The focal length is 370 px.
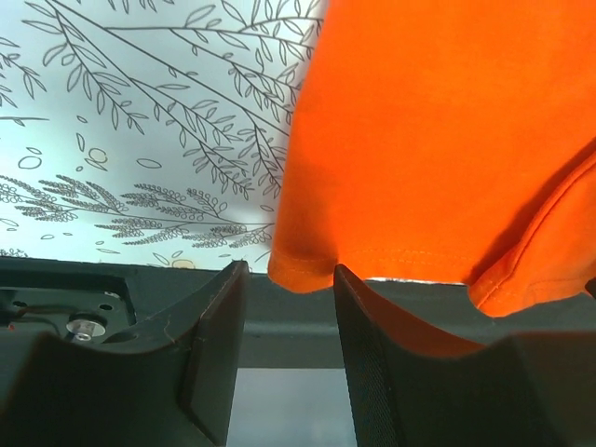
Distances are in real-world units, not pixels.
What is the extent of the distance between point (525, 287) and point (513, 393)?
0.543 feet

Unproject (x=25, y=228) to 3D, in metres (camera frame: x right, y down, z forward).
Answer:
(-0.108, 0.001, 0.147)

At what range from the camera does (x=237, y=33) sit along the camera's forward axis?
0.318 feet

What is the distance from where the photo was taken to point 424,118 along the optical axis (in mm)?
117

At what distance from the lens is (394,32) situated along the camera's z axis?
96 millimetres

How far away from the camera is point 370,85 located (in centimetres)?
10.7

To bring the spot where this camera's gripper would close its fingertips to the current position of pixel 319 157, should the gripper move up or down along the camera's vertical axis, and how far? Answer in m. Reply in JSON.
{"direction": "up", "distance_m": 0.041}

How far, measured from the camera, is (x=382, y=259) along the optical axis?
16.4 centimetres

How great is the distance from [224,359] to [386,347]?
0.052m

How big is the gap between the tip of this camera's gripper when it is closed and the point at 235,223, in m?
0.030

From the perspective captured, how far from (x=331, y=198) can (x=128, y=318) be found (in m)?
0.136

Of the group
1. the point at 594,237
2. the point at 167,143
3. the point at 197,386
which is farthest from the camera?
the point at 594,237

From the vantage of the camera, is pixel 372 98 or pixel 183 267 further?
pixel 183 267

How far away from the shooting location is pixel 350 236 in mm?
152

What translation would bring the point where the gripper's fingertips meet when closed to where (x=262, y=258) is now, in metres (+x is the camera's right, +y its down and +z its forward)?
(-0.012, -0.003, 0.024)

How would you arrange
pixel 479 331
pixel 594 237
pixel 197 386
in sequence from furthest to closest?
pixel 479 331 → pixel 594 237 → pixel 197 386

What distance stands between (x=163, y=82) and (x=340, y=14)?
0.173 ft

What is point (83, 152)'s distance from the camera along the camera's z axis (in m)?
0.121

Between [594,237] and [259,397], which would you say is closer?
[594,237]

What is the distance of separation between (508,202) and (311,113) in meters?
0.094

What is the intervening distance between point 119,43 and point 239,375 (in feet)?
0.834

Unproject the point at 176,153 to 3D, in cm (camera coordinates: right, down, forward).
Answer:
(-3.9, -2.5, 12.5)

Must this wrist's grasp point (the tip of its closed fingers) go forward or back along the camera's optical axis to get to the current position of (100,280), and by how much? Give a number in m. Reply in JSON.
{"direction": "forward", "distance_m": 0.029}

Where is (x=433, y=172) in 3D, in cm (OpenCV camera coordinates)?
(5.2, -2.0, 13.4)

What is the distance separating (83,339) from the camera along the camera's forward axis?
0.682 ft

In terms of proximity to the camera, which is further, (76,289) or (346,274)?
(76,289)

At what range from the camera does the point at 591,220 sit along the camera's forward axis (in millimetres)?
151
